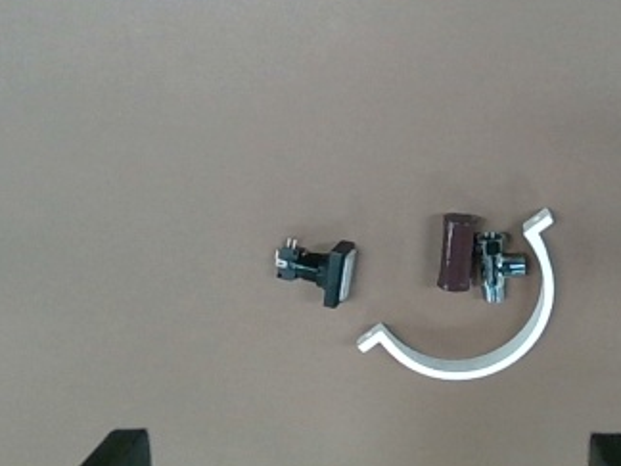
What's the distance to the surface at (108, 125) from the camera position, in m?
0.641 metres
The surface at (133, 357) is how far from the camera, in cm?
69.8 centimetres
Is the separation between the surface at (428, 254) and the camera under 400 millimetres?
No
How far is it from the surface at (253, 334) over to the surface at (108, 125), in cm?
21.7 centimetres
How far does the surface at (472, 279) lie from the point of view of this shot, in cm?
62.6 centimetres
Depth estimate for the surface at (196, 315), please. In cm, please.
67.7 centimetres
